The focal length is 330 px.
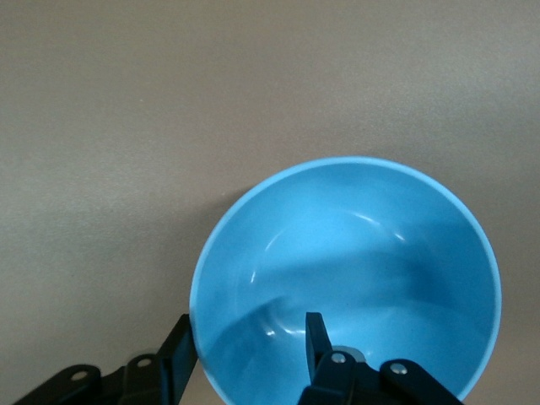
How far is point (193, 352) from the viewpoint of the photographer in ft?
0.494

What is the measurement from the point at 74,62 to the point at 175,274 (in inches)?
5.13

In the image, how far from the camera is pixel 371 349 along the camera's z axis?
173mm

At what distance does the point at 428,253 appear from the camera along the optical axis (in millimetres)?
160

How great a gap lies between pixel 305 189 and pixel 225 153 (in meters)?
0.055

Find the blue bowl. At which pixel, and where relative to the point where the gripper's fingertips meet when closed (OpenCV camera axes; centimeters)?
(371,252), offset (6.3, -3.7, 1.0)

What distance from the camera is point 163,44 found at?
177 mm

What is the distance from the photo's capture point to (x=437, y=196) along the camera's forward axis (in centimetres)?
13.0

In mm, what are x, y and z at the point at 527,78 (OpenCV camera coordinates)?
(141, -71, 179)

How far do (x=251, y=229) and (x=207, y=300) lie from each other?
0.125ft

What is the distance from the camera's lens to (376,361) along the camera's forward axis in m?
0.171

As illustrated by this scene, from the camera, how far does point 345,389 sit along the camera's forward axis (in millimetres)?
93

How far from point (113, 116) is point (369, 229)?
0.500 ft

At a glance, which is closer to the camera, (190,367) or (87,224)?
(190,367)

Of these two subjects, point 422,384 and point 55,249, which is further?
point 55,249

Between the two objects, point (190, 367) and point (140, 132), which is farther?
point (140, 132)

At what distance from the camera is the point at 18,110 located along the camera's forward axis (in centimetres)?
18.1

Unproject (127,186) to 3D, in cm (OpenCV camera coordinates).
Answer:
(-8.2, -1.1, 18.5)
